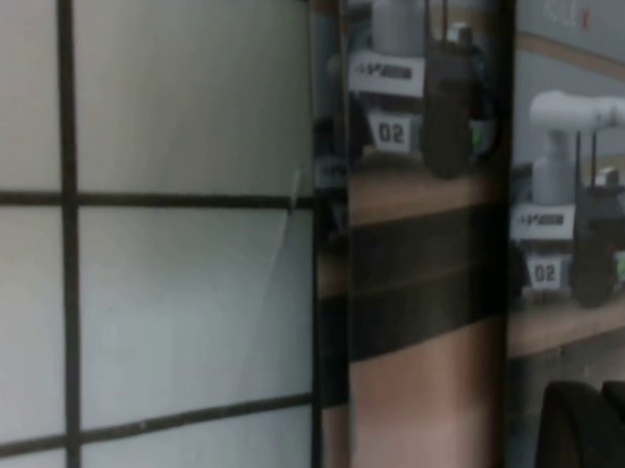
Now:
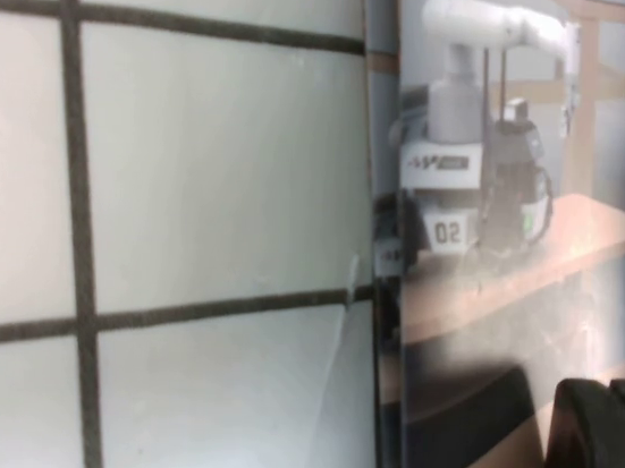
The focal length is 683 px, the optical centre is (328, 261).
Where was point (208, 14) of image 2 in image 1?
out of view
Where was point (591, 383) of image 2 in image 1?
on the gripper
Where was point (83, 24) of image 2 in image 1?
out of view
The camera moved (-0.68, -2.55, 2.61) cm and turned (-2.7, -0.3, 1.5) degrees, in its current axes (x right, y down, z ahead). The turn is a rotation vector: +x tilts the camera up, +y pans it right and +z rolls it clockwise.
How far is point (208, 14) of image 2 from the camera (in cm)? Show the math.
Same point in image 1: out of view, so can't triangulate
Depth ≈ 12.4 cm
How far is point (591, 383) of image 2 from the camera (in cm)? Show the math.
Same point in image 1: it moves with the camera, so can't triangulate
Depth ≈ 11.0 cm
